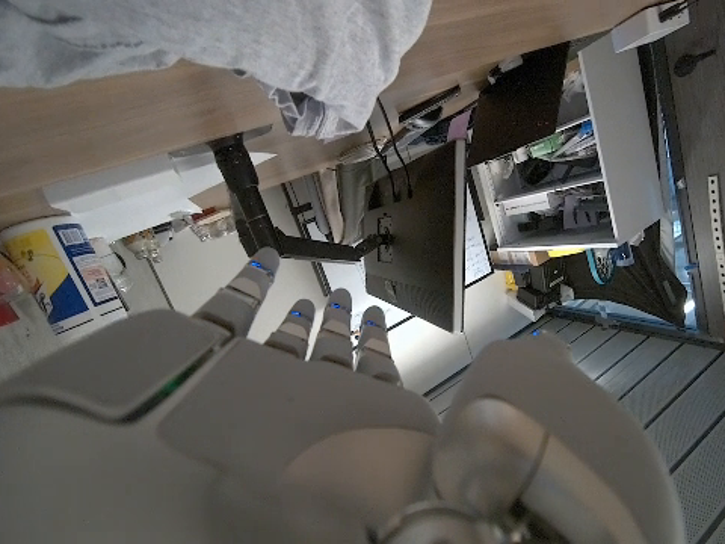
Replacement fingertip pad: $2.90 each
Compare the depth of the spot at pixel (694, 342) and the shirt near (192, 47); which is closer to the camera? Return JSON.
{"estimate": "shirt near (192, 47)"}
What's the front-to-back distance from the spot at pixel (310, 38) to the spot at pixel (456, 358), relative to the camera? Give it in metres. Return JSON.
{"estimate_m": 2.399}
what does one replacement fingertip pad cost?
$2.90
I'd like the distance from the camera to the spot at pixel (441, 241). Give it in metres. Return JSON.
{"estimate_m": 0.709}
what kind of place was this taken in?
an office or lab workspace
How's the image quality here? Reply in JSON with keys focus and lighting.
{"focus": "a bit soft", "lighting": "uneven, with bright patches and darker areas"}
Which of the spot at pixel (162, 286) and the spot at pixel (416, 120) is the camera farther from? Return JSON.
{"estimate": "spot at pixel (162, 286)"}
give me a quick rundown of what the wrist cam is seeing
The view is tilted, with a light grey robot hand with blue-lit fingers across the bottom. A wood-look desk runs along the top with a grey cloth on it, and a monitor on a black arm is seen from behind. A white shelf unit full of assorted items is on the right, and a container with a yellow and blue label is on the left.
